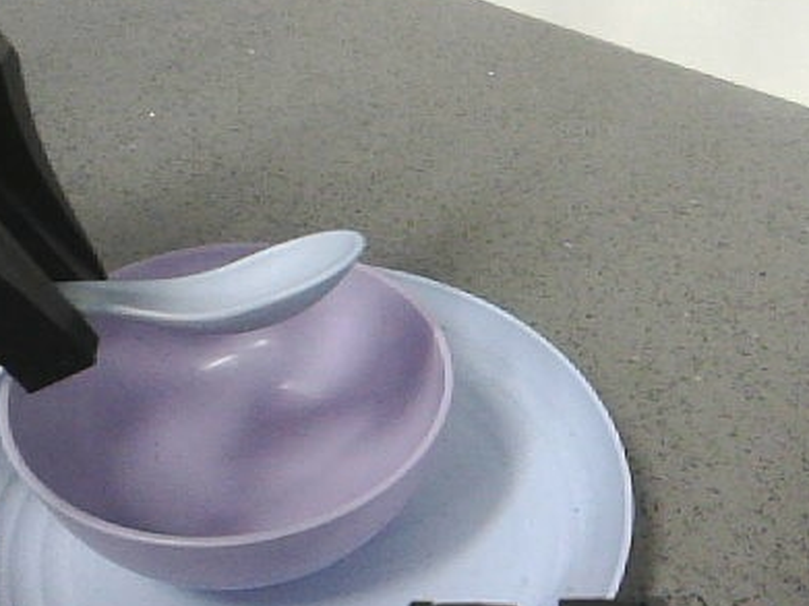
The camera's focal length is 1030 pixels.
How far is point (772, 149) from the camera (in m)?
0.583
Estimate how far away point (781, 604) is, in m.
0.351
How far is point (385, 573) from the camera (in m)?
0.338
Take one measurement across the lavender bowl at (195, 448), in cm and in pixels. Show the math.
Physical size ~ 12.0 cm
Edges: (25, 483), (449, 398)
Size in pixels = sqrt((449 - 25)**2 + (483 - 398)**2) = 432 px
